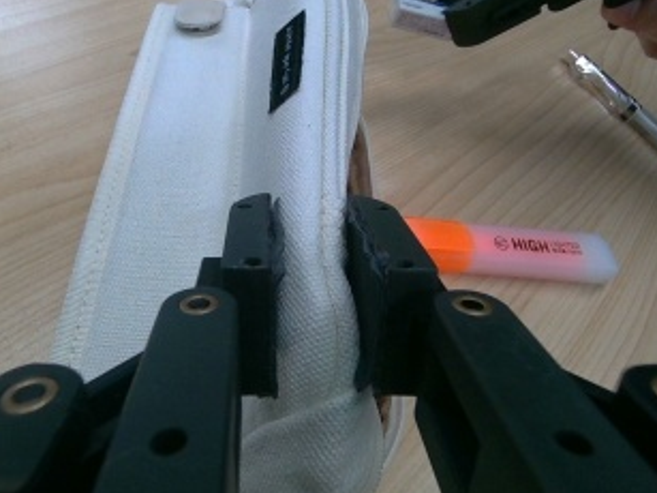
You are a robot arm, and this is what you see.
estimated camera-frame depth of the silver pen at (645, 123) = 32.5 cm
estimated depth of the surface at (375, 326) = 8.8 cm
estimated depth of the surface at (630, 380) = 6.6 cm
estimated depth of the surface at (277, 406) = 9.8 cm
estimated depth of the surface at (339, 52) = 15.5 cm
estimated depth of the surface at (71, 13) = 24.4 cm
